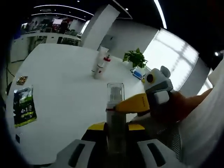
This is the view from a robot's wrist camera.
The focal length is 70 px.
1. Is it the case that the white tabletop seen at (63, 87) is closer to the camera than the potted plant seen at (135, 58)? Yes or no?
yes
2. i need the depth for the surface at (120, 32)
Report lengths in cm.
The surface at (120, 32) sits about 274.9 centimeters away.
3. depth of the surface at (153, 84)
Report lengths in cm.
17.4 centimeters or so.
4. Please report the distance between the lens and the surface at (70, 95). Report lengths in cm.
Estimated at 24.7 centimeters.
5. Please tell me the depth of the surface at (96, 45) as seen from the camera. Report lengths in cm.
Looks like 268.9 centimeters.
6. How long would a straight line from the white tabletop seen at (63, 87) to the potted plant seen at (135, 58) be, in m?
Around 1.100 meters, point to point.
